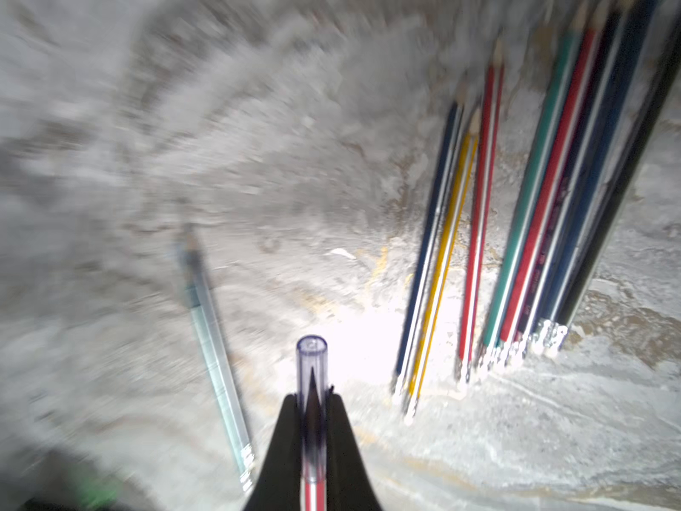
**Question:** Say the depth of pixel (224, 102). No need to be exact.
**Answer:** 7 in

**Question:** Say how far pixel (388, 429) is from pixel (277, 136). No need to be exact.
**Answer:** 8 in

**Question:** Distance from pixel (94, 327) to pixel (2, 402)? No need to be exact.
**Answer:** 7 in

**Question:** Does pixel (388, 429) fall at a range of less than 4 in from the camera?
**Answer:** No

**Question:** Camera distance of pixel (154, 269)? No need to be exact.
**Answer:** 9 in

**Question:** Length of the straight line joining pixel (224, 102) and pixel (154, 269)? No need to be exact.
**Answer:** 5 in

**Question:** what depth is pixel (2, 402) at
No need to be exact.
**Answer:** 11 in

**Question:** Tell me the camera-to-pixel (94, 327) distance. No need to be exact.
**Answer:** 9 in

